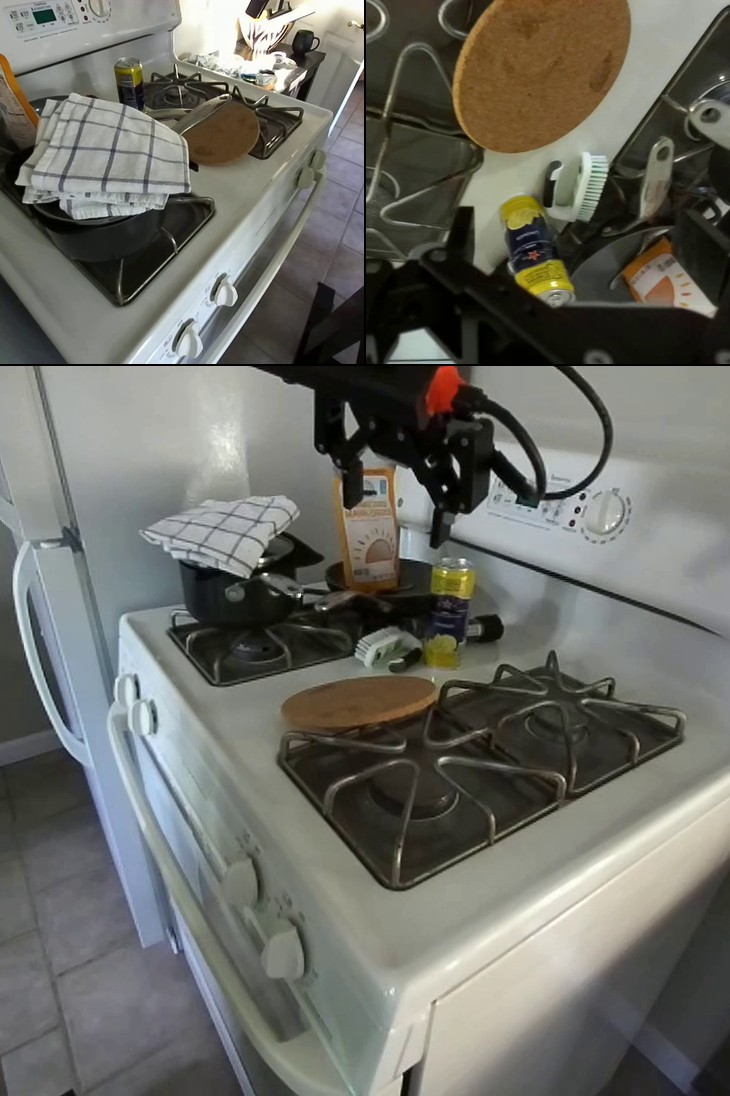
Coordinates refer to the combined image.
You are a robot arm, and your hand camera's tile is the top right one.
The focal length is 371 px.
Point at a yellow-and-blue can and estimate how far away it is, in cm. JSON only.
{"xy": [535, 248], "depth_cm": 40.3}
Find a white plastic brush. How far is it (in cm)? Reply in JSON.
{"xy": [589, 190], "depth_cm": 43.6}
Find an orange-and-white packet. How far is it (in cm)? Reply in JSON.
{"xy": [667, 278], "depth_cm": 49.6}
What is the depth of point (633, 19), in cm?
35.1
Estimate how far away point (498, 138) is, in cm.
35.7
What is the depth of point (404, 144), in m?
0.389
